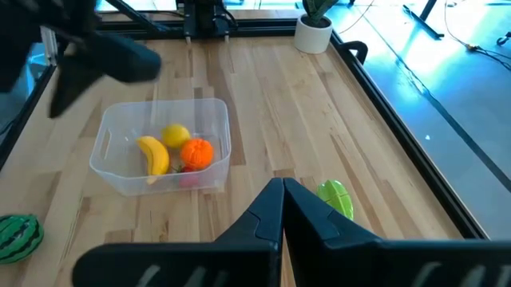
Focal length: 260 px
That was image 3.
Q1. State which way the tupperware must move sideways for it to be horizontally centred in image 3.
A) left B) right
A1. B

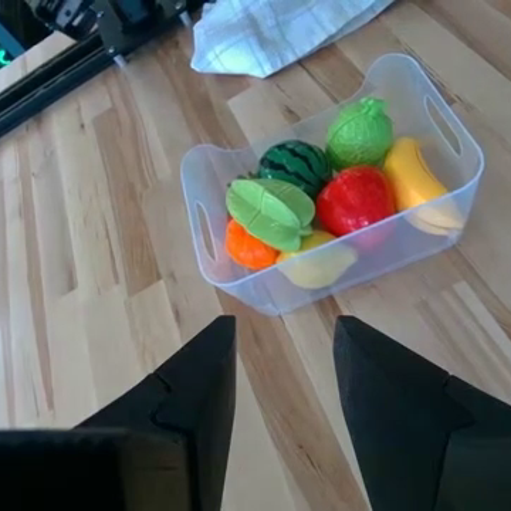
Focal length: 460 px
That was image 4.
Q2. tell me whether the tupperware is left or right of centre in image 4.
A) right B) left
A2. A

